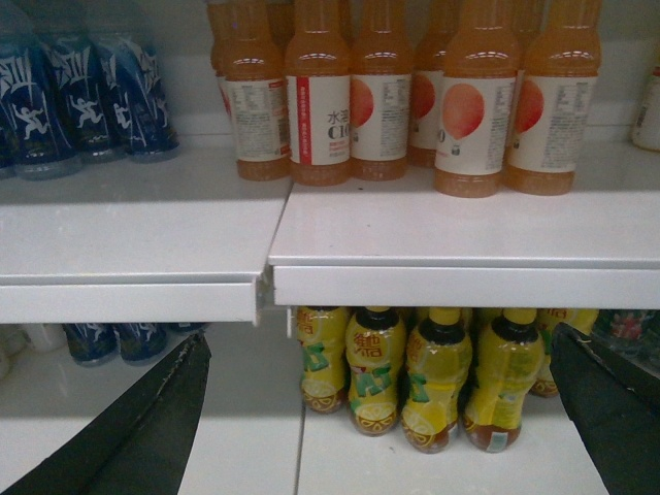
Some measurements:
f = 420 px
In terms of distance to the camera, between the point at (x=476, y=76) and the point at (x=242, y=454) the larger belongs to the point at (x=242, y=454).
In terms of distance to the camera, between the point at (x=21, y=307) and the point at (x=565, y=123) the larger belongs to the point at (x=565, y=123).
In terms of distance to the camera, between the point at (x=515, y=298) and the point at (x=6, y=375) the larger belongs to the point at (x=6, y=375).
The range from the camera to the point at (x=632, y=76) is 52.6 centimetres.
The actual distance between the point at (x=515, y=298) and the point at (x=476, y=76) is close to 18.5 centimetres.
